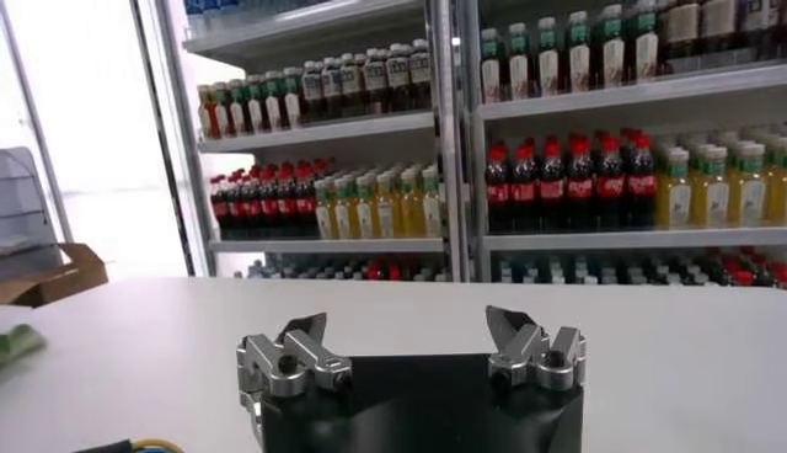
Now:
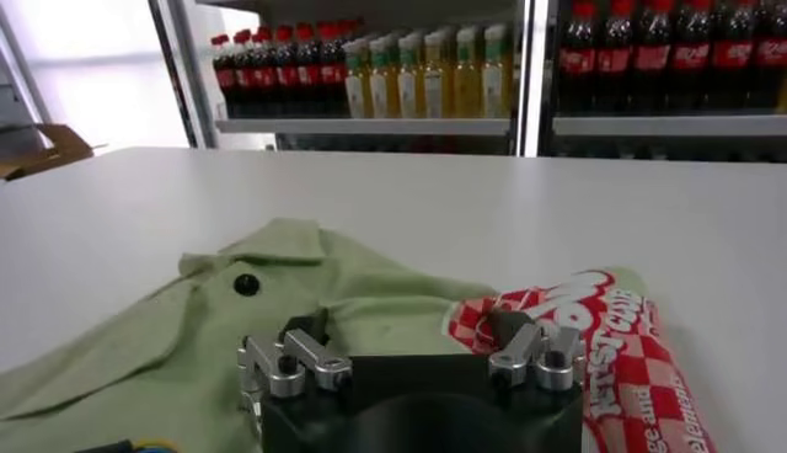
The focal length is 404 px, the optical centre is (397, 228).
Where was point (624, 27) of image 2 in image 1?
[526, 167]
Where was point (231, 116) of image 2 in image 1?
[224, 239]
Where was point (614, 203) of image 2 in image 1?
[448, 320]
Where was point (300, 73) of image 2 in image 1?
[280, 204]
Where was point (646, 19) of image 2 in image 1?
[542, 160]
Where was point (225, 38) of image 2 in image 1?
[222, 177]
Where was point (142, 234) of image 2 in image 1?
[124, 351]
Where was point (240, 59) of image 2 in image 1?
[232, 194]
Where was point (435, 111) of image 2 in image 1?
[388, 232]
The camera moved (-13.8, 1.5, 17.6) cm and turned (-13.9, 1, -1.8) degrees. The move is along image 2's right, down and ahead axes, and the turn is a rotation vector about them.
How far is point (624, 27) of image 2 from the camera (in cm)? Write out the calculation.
Match in image 1: (526, 167)
Lens distortion: small
With the camera's turn undone = (526, 167) rotated by (13.9, -1, 1.8) degrees = (530, 66)
Parallax in x = 530 - 624 = -94 px
Pixels from centre = 530 - 397 = 133 px
Depth = (focal length · move right - pixels from centre · move ahead) / parallax = (404 · (-13.8) - 133 · 17.6) / (-94) = (-5575.2 - 2340.8) / (-94) = -7916 / (-94) = 84.2 cm
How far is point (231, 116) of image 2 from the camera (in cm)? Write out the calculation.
Match in image 1: (224, 239)
Lens distortion: small
With the camera's turn undone = (224, 239) rotated by (13.9, -1, 1.8) degrees = (212, 133)
Parallax in x = 212 - 231 = -19 px
Pixels from centre = 212 - 397 = -185 px
Depth = (focal length · move right - pixels from centre · move ahead) / parallax = (404 · (-13.8) - (-185) · 17.6) / (-19) = (-5575.2 - (-3256)) / (-19) = -2319.2 / (-19) = 122.1 cm
